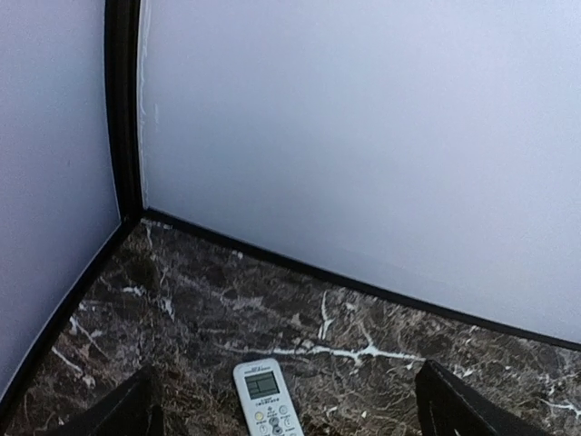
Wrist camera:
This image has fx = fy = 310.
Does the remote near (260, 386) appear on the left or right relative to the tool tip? left
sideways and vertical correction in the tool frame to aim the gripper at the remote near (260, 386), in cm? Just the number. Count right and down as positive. -2.5, 18.1
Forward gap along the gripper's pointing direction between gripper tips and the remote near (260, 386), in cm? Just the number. 12.7
